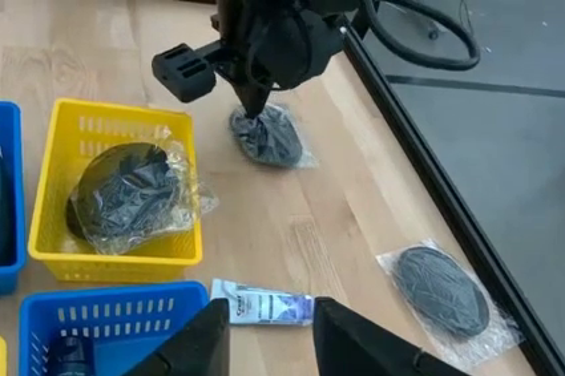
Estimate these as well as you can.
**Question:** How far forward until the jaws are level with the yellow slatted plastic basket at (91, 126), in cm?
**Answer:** Moving straight along its axis, the tool tip reaches the level of the yellow slatted plastic basket at (91, 126) after 28.1 cm.

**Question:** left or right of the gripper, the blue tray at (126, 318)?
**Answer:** Horizontally, the blue tray at (126, 318) is offset from the gripper to the left.

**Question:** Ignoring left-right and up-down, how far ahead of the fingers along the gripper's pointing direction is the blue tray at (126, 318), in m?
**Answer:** In the pointing direction, the distance still to close between the jaws and the blue tray at (126, 318) is 0.158 m.

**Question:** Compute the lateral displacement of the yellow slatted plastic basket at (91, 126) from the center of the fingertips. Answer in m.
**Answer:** The left/right gap between the gripper fingers and the yellow slatted plastic basket at (91, 126) measures 0.127 m left.

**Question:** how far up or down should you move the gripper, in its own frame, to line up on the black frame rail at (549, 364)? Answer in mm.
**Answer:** The gripper's vertical error to the black frame rail at (549, 364), expressed in its own frame, is 179 mm down.

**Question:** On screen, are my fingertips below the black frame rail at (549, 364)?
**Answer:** No.

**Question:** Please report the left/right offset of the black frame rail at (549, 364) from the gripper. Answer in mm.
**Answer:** I need to move sideways to line up with the black frame rail at (549, 364), and the move is 274 mm right.

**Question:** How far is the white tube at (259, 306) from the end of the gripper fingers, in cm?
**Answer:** The distance from the fingertips to the white tube at (259, 306) is 23.2 cm.

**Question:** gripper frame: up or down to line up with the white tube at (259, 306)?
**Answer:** To aim directly at the white tube at (259, 306), the end effector must shift, in its own frame, down.

